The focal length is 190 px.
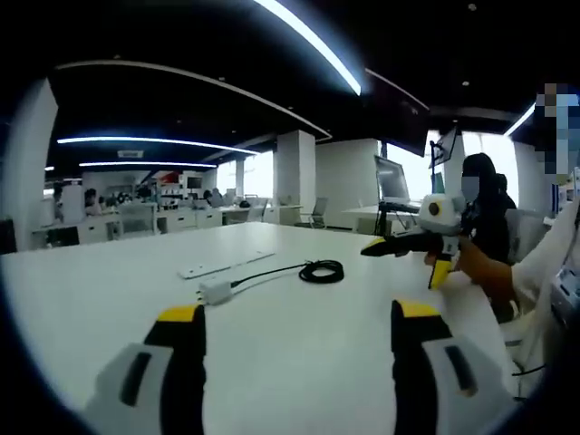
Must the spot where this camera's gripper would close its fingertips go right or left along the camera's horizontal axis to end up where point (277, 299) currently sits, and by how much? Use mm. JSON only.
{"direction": "left", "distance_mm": 27}

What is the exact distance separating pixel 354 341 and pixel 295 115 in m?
4.141

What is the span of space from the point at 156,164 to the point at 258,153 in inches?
142.27

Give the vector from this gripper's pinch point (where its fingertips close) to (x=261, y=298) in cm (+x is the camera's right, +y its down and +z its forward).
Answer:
(-5.6, 9.2, 18.4)

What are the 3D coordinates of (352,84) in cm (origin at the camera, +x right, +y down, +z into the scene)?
(80.4, -185.3, 214.4)

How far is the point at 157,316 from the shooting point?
207 millimetres

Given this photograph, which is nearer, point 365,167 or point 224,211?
point 224,211

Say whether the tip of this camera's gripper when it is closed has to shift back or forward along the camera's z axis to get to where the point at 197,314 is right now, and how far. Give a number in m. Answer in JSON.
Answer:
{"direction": "back", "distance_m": 0.039}

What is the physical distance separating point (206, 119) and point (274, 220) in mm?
2749

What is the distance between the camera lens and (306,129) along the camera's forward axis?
458.2 centimetres

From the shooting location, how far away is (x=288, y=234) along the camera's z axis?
89.0cm

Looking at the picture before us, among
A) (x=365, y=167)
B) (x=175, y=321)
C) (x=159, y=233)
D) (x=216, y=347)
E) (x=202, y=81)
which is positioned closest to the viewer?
(x=175, y=321)

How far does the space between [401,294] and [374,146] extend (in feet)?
16.399

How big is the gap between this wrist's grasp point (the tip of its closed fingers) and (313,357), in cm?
12.0

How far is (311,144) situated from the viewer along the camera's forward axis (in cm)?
479.3

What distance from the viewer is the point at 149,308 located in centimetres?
22.1

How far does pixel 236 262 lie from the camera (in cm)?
48.4

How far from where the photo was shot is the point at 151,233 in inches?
62.14

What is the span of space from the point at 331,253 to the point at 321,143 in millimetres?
5394

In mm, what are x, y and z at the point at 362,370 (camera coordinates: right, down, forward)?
(70, 161, 143)

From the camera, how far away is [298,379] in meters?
0.138

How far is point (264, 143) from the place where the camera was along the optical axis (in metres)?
5.662

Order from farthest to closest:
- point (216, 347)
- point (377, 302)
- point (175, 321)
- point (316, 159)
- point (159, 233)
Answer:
point (316, 159)
point (159, 233)
point (377, 302)
point (216, 347)
point (175, 321)

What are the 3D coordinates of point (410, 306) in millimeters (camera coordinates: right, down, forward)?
(63, 49, 81)

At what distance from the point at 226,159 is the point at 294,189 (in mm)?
3285

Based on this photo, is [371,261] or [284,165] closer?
[371,261]
